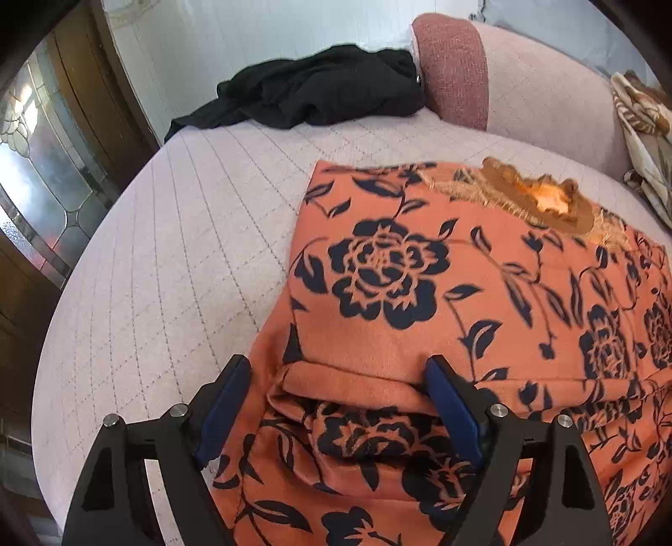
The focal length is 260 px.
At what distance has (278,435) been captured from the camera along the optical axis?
107 millimetres

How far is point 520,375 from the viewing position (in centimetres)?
10.1

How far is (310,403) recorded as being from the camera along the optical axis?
11.0cm

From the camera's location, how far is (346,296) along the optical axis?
0.445 feet

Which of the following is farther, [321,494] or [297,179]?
[297,179]

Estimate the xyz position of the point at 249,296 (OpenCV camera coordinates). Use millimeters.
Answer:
(-57, 6, 165)

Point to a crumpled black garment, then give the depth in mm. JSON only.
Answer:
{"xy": [319, 93], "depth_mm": 252}

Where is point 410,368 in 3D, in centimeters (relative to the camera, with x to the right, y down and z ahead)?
(3.5, 3.7, 11.3)

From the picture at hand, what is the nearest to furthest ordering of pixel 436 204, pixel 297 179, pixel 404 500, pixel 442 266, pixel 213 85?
pixel 404 500 → pixel 442 266 → pixel 436 204 → pixel 297 179 → pixel 213 85

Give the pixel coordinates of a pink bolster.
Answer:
(454, 67)

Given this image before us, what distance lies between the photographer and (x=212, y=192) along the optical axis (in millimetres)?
241

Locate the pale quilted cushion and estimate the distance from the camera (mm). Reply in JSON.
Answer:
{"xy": [189, 252], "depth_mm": 198}

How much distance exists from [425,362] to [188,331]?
0.495 feet

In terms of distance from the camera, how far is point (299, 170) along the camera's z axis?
24.0cm

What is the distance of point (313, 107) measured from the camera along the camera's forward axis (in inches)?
10.39

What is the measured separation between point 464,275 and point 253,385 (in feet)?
0.428

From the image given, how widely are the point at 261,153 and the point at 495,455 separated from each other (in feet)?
1.072

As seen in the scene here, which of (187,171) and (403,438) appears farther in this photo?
(187,171)

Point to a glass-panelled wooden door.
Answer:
(38, 177)

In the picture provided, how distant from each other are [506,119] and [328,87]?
0.285m

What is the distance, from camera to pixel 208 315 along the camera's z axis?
6.34 inches
